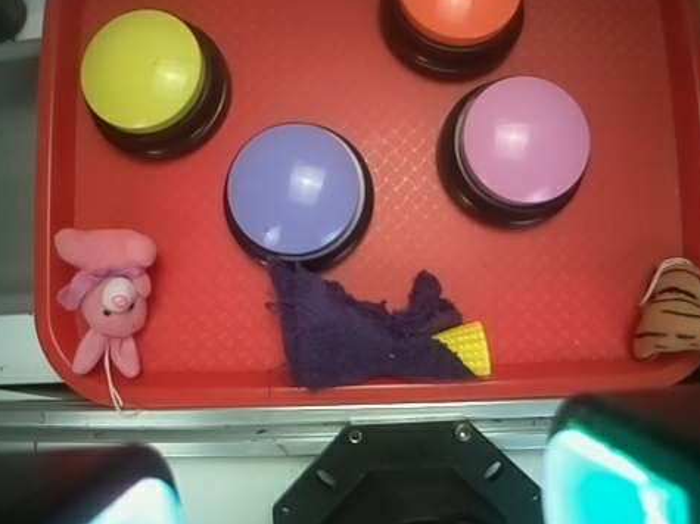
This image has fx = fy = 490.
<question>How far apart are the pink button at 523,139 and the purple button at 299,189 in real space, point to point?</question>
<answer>about 123 mm</answer>
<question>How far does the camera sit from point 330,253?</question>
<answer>about 267 mm</answer>
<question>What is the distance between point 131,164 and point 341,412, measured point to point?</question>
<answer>about 189 mm</answer>
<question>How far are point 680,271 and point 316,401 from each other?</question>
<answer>about 219 mm</answer>
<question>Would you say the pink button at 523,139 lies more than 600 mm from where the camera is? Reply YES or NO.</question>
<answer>NO</answer>
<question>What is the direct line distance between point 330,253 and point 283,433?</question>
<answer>about 106 mm</answer>
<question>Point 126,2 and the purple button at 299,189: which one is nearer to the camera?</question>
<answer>the purple button at 299,189</answer>
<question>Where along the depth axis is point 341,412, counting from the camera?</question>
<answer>about 267 mm</answer>
